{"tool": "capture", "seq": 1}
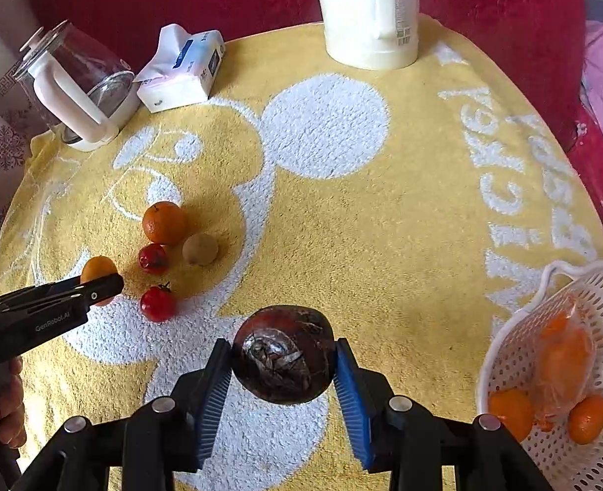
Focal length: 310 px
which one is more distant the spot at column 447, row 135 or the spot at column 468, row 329 The spot at column 447, row 135.
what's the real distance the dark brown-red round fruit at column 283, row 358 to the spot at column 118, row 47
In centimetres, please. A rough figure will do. 101 cm.
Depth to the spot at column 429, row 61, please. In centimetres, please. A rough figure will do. 32 cm.
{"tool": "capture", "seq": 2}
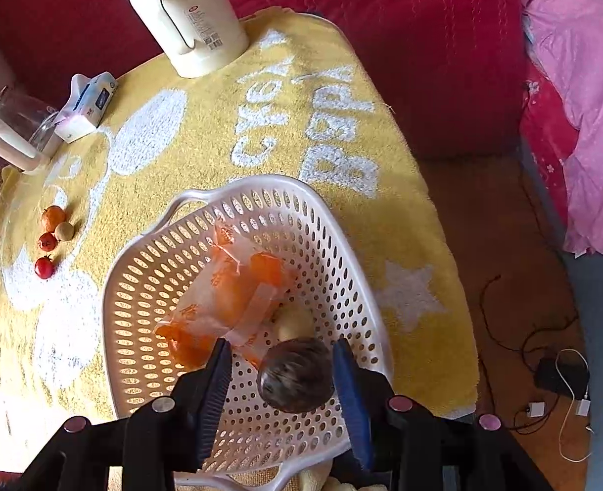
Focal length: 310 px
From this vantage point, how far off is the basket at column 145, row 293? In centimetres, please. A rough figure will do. 20 cm.
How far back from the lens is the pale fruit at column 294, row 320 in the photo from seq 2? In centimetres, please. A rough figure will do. 19 cm.
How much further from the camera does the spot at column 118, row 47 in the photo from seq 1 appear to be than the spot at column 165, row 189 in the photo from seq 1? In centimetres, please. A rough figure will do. 36 cm.
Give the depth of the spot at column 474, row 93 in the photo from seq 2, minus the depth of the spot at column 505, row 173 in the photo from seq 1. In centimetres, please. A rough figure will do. 58 cm.
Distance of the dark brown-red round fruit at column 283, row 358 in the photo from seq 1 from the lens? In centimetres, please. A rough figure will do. 10 cm.
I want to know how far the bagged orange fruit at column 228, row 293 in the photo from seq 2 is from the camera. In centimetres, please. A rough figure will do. 19 cm.
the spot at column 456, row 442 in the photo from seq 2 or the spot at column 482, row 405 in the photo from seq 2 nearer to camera The spot at column 456, row 442 in the photo from seq 2.
